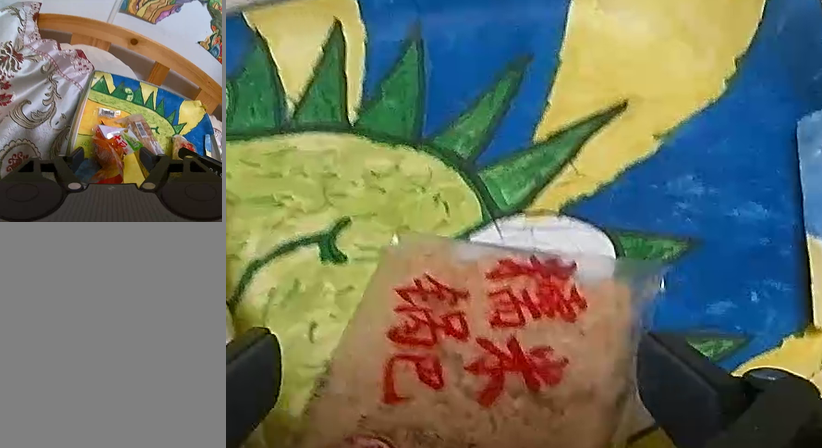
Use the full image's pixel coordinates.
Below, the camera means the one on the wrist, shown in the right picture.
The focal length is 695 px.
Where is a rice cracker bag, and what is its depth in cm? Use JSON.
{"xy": [489, 378], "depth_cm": 16.0}
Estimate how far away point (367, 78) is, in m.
0.290
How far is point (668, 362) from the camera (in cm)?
11.6
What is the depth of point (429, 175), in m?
0.252
